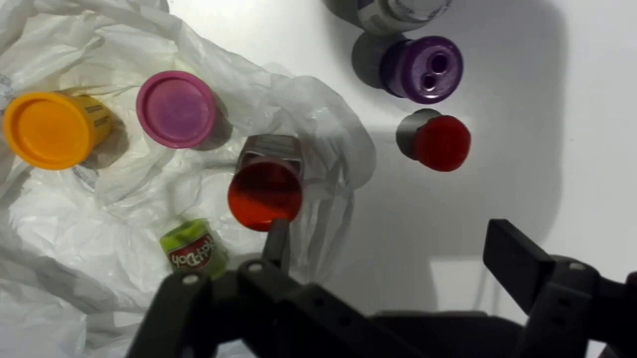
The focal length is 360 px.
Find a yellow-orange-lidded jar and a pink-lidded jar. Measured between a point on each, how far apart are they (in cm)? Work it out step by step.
Yellow-orange-lidded jar: pixel (48, 131), depth ~ 23.9 cm
Pink-lidded jar: pixel (175, 109), depth ~ 24.5 cm
Gap in the image plane ~ 8.3 cm
Depth gap = 24.5 - 23.9 = 0.6 cm
Distance = sqrt(gap in the image plane**2 + depth gap**2) = sqrt(8.3**2 + 0.6**2) = 8.3 cm
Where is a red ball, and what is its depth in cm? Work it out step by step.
Position in the image: (442, 143)
Opposite edges: (418, 130), (467, 155)
Span in pixels = sqrt((467 - 418)**2 + (155 - 130)**2) = 55 px
Physical span ~ 4.3 cm
Distance = focal length * physical span / span in pixels = 360 * 4.3 / 55 = 28.1 cm
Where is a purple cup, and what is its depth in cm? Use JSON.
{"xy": [423, 69], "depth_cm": 24.8}
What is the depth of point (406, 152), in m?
0.33
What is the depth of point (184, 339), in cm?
8.5
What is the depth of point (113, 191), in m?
0.29
